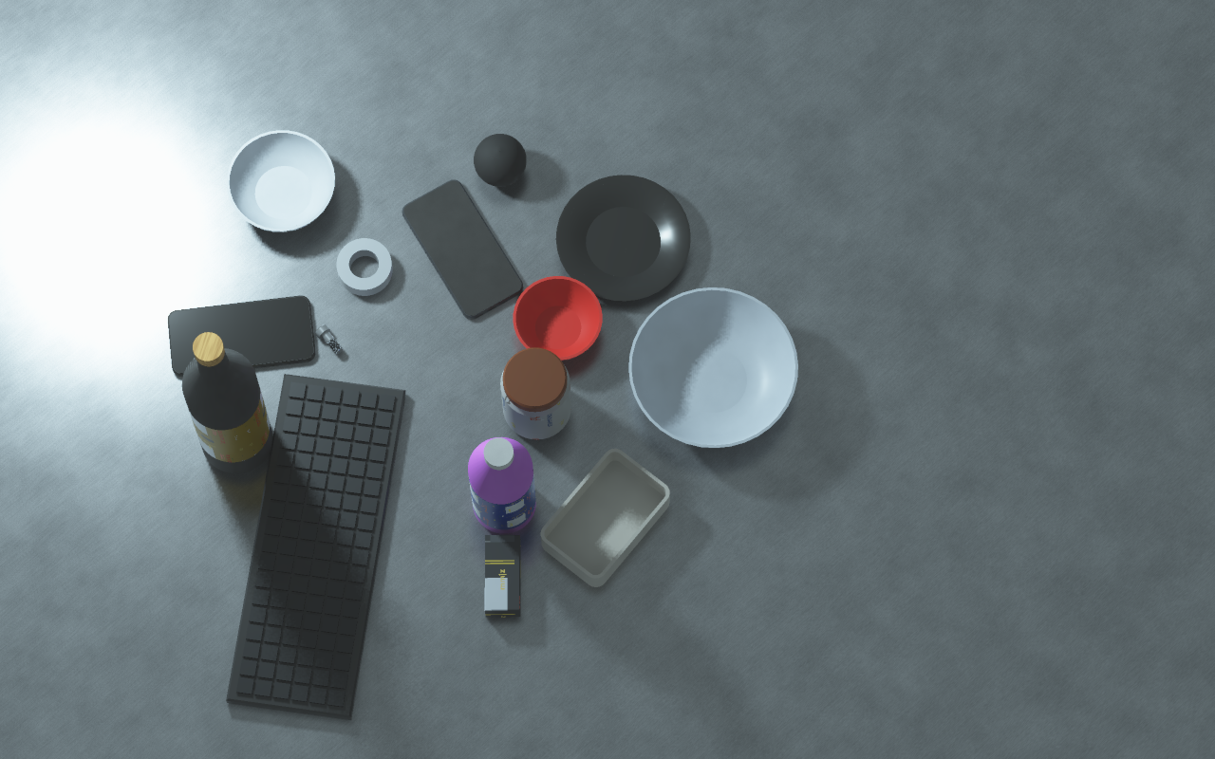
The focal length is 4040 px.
<question>How long would a straight line from the keyboard at <316, 547> to the plate at <623, 237> be?
(A) 0.2m (B) 0.5m (C) 0.1m</question>
<answer>B</answer>
<question>quick q: the spot at pixel <757, 527> under 7m from the cam?
(A) Yes (B) No</question>
<answer>A</answer>
<question>distance camera the bottle at <226, 406>
(A) 2.3m (B) 4.1m (C) 7.1m</question>
<answer>B</answer>
